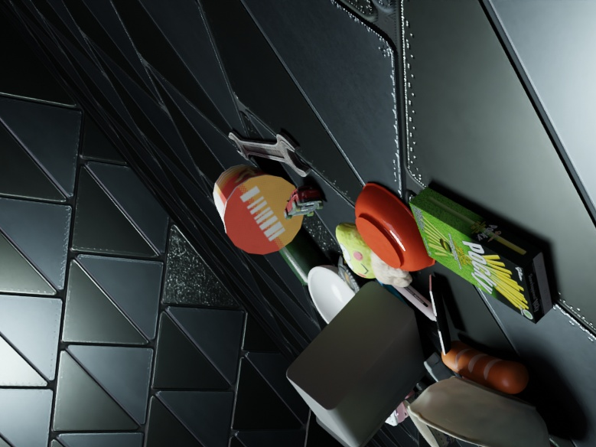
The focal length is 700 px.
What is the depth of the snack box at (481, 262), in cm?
66.4
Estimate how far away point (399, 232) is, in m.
0.80
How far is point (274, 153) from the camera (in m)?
1.02
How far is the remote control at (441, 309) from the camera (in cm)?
87.5
